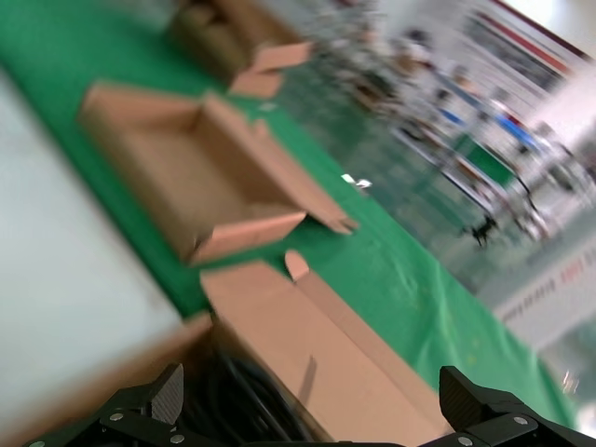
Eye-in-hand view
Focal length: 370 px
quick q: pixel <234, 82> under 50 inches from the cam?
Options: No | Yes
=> Yes
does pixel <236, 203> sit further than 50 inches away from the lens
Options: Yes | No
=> No
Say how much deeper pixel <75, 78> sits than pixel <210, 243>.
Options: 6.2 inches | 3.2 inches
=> 6.2 inches
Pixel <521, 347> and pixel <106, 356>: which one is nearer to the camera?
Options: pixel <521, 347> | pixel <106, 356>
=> pixel <106, 356>
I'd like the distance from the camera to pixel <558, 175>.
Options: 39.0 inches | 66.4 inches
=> 66.4 inches
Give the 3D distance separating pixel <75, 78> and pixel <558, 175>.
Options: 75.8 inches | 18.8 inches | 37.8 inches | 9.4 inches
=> 75.8 inches
